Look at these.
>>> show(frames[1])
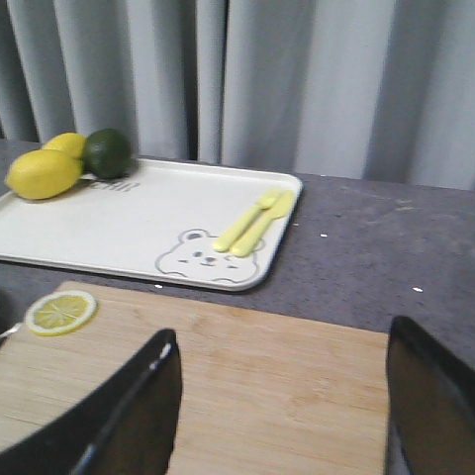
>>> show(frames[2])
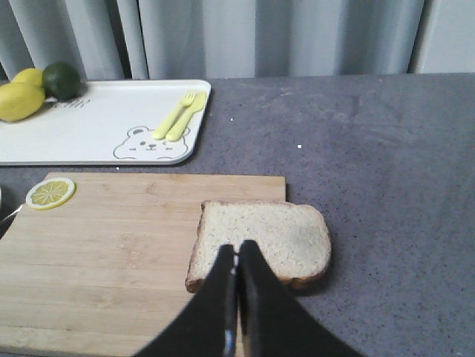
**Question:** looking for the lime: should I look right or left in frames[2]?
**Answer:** left

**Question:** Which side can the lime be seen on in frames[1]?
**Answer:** left

